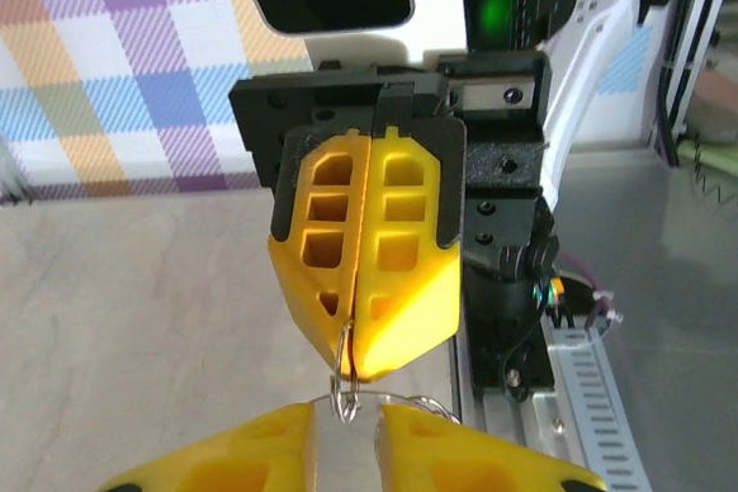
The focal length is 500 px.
* **end effector tip to the green light distance:** 21.9 centimetres.
